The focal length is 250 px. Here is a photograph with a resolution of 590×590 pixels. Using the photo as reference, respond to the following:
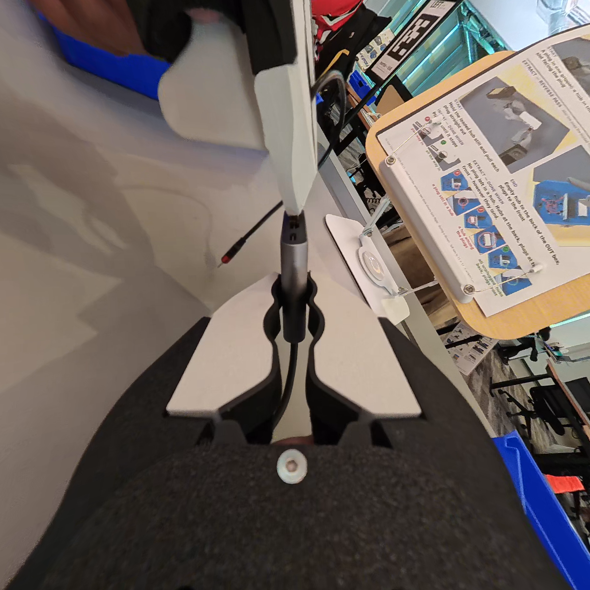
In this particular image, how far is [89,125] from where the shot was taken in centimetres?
19.9

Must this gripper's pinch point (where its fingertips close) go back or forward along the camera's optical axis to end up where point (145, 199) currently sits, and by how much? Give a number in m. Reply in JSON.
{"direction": "forward", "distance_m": 0.060}

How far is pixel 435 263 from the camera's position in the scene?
316 millimetres

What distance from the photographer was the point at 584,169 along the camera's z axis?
29.5 cm

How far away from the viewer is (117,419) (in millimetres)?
61

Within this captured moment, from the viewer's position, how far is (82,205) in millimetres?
167

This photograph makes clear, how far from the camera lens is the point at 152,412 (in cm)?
6.2

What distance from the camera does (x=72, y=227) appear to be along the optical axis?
156 millimetres

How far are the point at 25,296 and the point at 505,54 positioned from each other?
1.844 ft

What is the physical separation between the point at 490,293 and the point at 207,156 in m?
0.375

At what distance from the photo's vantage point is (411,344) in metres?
0.083

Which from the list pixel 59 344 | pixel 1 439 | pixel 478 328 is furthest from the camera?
pixel 478 328

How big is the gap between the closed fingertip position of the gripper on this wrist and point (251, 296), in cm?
4.3

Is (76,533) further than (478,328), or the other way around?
(478,328)

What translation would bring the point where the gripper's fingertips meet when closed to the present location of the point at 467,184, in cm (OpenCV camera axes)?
(22.3, -13.2, 17.5)

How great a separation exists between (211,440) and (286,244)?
0.072 meters

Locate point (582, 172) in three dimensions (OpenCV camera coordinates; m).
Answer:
(0.343, -0.146, 0.295)

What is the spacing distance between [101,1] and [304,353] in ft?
0.805

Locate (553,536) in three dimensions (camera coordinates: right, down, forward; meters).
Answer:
(0.259, 0.242, 0.248)

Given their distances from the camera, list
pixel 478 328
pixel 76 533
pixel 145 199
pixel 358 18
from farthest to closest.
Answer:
pixel 358 18
pixel 478 328
pixel 145 199
pixel 76 533

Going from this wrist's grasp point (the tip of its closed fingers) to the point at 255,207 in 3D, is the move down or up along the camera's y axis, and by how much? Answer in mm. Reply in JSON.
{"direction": "up", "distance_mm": 98}

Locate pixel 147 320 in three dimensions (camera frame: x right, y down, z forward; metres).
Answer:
(-0.097, 0.017, 0.162)

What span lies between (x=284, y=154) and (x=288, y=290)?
55 millimetres

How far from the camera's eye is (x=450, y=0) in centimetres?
81.4

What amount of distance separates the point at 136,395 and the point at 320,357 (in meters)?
0.052

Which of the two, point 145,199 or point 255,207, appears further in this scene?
point 255,207

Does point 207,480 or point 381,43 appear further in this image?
point 381,43
